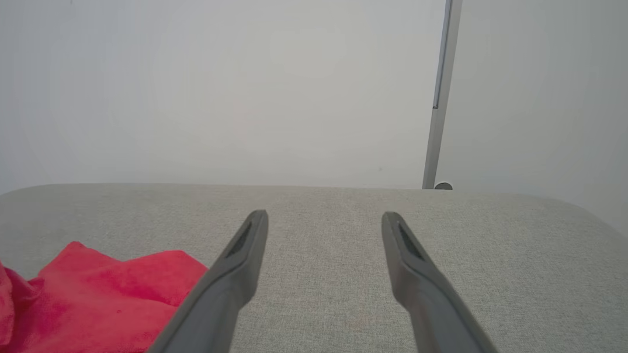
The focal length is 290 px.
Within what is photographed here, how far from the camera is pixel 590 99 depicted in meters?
0.632

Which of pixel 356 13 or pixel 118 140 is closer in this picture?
pixel 356 13

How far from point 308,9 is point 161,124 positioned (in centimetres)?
42.7

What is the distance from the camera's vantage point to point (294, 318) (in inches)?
9.93

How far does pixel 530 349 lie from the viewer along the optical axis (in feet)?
0.711

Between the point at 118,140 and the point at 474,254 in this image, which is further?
the point at 118,140

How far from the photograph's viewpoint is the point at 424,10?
51.9cm

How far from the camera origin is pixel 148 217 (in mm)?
406

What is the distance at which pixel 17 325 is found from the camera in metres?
0.201

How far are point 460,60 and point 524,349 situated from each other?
1.952 feet

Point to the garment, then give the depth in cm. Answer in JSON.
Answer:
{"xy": [47, 304], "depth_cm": 21.2}

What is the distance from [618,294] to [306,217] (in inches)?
13.07

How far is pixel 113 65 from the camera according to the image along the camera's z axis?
63.7cm

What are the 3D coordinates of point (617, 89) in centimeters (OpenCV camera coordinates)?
(70.0, -20.0, 61.6)

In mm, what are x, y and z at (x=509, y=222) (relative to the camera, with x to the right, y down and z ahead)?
(256, 61, 373)

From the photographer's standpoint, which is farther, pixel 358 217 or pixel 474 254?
pixel 358 217

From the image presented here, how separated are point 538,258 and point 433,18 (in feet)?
1.466

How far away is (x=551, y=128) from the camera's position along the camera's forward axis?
67.0 centimetres
